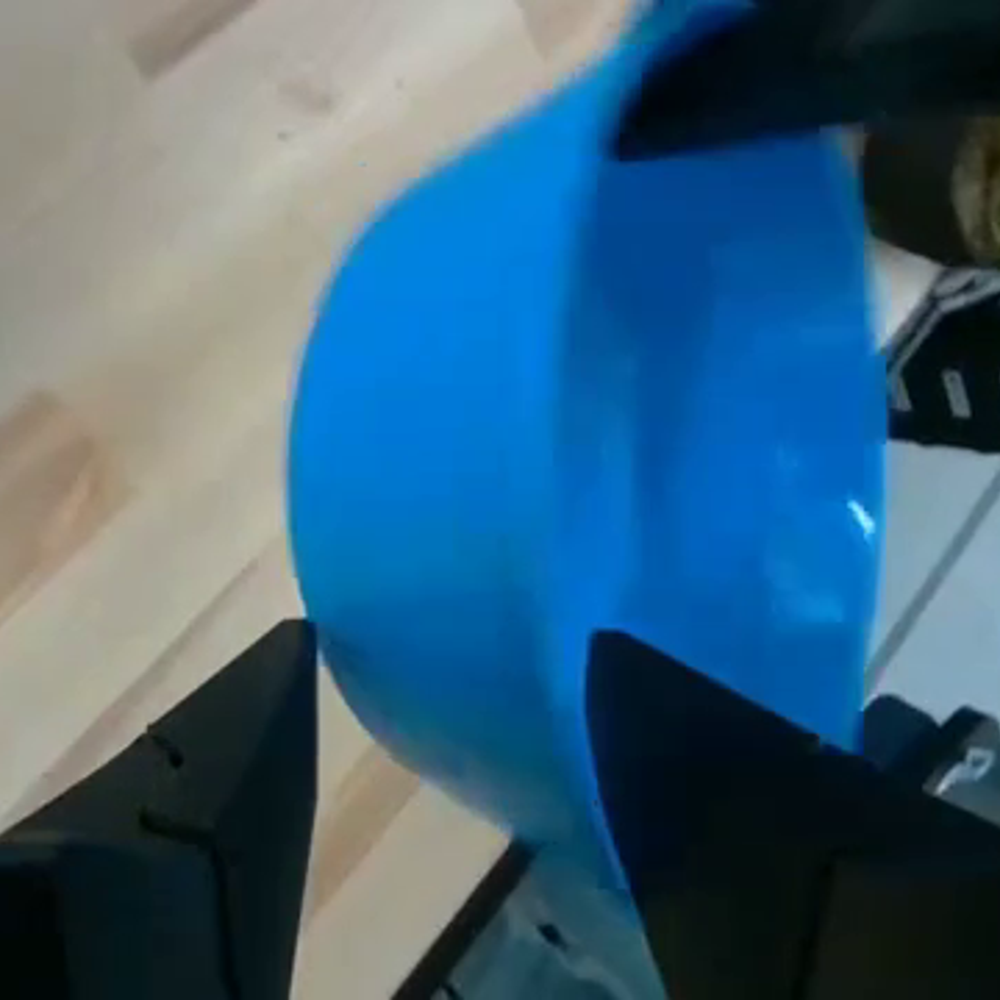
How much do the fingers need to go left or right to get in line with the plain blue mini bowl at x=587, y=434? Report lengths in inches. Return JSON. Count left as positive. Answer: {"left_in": -1.1}
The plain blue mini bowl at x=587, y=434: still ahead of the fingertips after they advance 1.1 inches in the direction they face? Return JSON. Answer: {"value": true}
